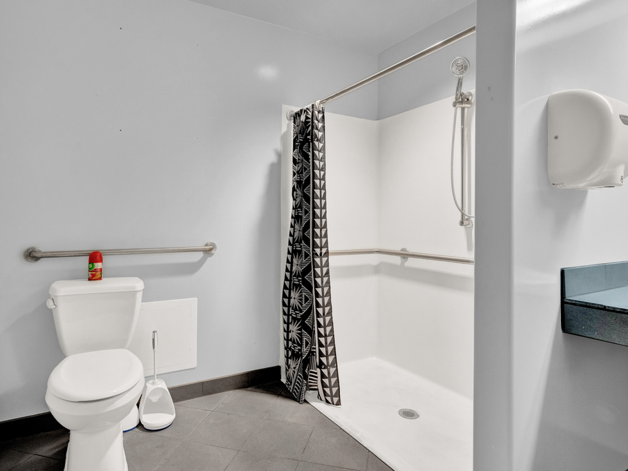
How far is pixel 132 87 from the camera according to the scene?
2.06 metres

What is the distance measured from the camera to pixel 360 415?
2092 mm

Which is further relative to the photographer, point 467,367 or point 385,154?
point 385,154

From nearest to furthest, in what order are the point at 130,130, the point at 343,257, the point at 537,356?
the point at 537,356
the point at 130,130
the point at 343,257

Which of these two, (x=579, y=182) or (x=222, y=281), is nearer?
(x=579, y=182)

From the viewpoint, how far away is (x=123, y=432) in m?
1.88

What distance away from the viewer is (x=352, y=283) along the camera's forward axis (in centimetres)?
282

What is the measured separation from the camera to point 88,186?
1.95 meters

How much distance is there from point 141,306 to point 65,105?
45.1 inches

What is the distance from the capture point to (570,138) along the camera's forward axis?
3.56 ft

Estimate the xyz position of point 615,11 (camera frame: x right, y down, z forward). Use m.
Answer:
(1.07, -0.80, 1.34)

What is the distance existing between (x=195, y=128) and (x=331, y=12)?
3.79ft

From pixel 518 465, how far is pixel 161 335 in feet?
6.05

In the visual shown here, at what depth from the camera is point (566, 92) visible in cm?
110

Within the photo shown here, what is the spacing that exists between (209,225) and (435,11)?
2.00 m

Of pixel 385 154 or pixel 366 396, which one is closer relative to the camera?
pixel 366 396

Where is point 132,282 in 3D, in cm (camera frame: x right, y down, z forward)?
(-94, 24, 189)

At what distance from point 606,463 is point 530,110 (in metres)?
1.20

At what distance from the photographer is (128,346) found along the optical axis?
2.04 m

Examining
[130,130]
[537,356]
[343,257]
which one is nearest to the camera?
[537,356]

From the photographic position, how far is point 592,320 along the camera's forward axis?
111cm

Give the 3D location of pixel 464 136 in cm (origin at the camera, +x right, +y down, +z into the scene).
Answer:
(88, -58, 216)

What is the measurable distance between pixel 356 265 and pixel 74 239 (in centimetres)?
185
